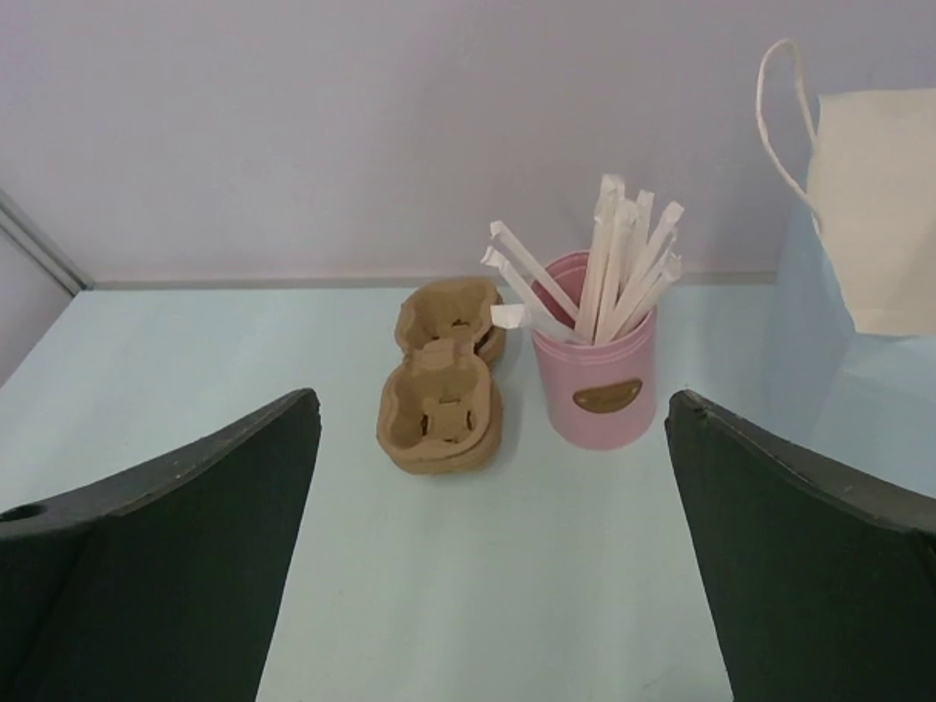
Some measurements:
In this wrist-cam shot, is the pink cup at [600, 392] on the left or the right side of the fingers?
Easy: right.
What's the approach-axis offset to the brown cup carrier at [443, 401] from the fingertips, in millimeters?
Approximately 236 millimeters.
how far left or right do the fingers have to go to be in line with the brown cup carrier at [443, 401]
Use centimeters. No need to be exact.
My estimate is 5 centimeters left.
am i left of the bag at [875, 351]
Yes.
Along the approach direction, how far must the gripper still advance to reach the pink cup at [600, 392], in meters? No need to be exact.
0.19 meters from the fingertips.
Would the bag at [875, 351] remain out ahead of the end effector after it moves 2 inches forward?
Yes.
